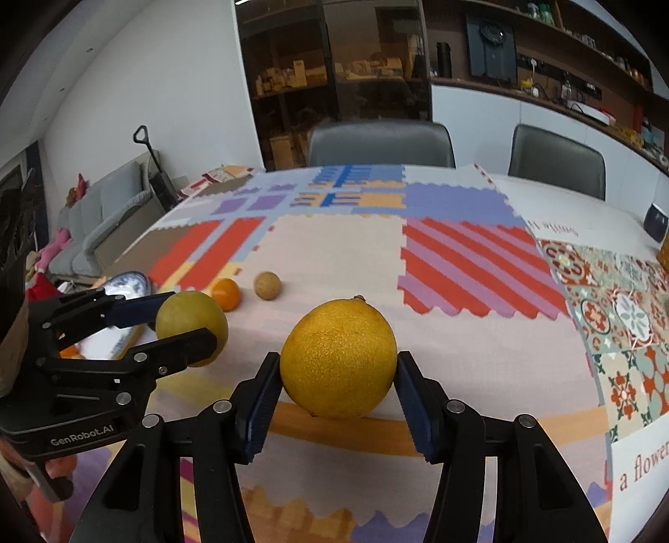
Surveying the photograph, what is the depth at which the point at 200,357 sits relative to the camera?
0.127 m

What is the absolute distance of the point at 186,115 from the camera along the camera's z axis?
131.1 centimetres

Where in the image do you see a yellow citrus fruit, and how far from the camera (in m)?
[339,359], 0.094 m

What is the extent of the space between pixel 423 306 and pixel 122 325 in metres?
0.245

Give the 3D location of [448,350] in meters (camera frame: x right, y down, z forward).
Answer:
(0.088, 0.050, 0.189)

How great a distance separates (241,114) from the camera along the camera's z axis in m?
1.307

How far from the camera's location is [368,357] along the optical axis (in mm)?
96

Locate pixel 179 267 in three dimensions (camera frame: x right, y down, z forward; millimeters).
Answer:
(-236, -31, 330)

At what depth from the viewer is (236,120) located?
134.2 cm

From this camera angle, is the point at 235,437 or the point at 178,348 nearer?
the point at 235,437

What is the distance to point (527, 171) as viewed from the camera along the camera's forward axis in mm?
564

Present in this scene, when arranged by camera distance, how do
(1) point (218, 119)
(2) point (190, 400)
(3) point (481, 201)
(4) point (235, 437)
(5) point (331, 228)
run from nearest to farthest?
1. (4) point (235, 437)
2. (2) point (190, 400)
3. (5) point (331, 228)
4. (3) point (481, 201)
5. (1) point (218, 119)

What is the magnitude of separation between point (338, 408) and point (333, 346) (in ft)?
0.084

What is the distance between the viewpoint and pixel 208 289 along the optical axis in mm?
281

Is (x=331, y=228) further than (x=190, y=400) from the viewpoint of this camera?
Yes

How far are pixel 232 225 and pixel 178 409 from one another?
0.314 meters

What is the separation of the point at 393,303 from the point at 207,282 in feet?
0.727

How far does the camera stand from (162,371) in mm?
104
